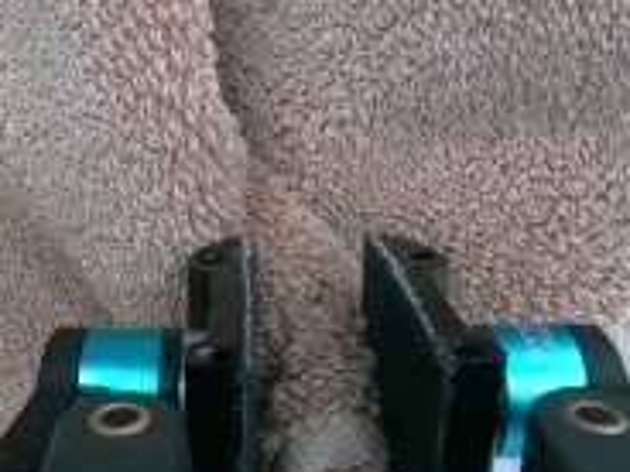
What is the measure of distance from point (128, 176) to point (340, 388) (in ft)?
0.133

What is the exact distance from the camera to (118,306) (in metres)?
0.105

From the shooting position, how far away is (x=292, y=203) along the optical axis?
116 mm

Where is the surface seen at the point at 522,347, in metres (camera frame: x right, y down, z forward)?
(0.021, 0.012, 0.079)

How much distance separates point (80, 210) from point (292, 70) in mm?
43

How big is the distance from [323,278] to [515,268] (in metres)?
0.027

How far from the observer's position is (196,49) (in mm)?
106

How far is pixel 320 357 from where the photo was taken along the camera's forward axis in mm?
96

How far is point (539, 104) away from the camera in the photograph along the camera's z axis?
4.52 inches

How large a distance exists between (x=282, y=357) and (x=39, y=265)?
0.044 meters

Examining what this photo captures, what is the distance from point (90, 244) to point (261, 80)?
0.042 metres

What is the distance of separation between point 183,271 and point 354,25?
0.164 ft

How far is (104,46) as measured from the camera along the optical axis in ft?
0.335

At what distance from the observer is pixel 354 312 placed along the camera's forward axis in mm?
102

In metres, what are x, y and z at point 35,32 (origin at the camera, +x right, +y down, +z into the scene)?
(-0.041, -0.030, 0.107)

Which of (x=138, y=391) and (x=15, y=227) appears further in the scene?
(x=15, y=227)

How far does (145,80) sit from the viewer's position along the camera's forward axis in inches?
4.01

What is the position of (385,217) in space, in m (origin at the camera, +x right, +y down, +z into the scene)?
(0.010, -0.003, 0.118)

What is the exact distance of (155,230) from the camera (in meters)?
0.101

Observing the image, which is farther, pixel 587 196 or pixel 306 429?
pixel 587 196

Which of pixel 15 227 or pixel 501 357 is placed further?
pixel 15 227
